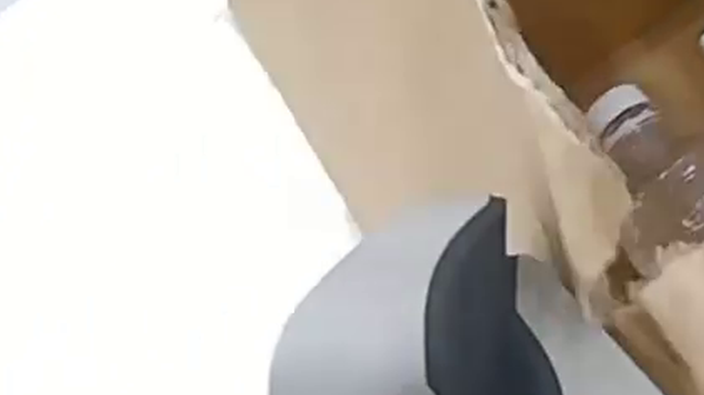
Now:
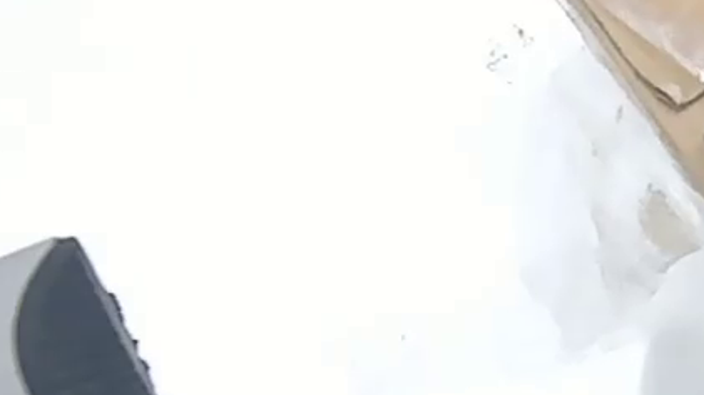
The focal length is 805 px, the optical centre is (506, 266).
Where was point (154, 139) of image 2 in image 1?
[50, 314]
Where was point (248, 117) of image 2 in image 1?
[138, 292]
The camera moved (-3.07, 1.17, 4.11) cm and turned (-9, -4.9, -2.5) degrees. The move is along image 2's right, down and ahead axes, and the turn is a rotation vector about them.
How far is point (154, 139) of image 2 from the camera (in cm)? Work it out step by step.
Match in image 1: (50, 314)
Lens distortion: too large to triangulate
Estimated depth ≈ 40.7 cm
